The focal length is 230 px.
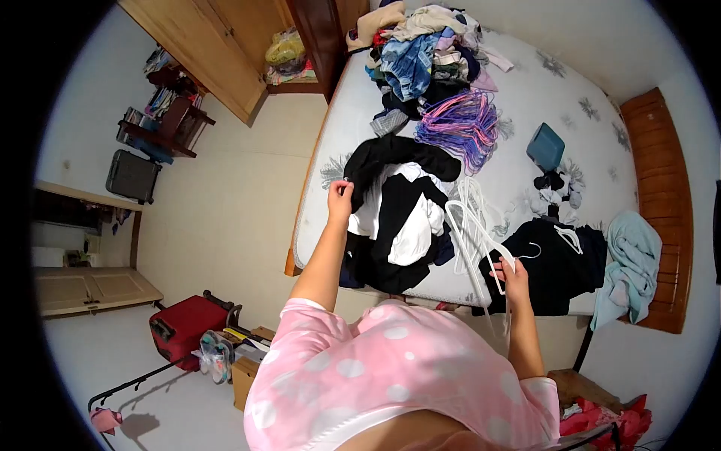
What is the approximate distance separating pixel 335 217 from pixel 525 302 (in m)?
0.482

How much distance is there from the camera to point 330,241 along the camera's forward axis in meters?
0.497

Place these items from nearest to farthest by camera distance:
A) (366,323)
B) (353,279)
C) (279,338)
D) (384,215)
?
1. (279,338)
2. (366,323)
3. (384,215)
4. (353,279)

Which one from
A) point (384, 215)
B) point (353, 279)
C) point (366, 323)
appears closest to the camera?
point (366, 323)

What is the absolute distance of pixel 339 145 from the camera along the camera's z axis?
3.159ft

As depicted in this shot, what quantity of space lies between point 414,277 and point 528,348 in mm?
539

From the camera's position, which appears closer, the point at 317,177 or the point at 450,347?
the point at 450,347

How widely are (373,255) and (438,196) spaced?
1.068 feet

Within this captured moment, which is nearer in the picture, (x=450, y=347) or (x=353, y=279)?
(x=450, y=347)

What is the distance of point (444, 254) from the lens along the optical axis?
90.0 centimetres

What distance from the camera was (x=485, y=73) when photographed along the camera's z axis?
3.141 ft

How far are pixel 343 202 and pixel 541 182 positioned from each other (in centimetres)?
93.2

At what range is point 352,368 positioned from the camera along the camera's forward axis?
241 mm

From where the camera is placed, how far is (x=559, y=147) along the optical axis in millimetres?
862

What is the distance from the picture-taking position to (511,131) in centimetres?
96.9

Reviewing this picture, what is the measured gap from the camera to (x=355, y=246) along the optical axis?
83.1cm

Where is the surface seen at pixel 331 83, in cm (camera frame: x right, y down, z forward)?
(-25.9, -78.0, 100.3)

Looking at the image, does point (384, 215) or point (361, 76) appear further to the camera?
point (361, 76)

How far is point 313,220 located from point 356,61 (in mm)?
884

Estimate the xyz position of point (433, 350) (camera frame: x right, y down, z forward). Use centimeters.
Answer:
(7.3, 16.4, 28.8)

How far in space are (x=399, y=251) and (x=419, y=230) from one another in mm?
101

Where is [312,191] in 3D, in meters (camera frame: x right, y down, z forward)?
(-0.297, -0.178, 0.953)

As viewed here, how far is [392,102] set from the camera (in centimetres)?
92.4
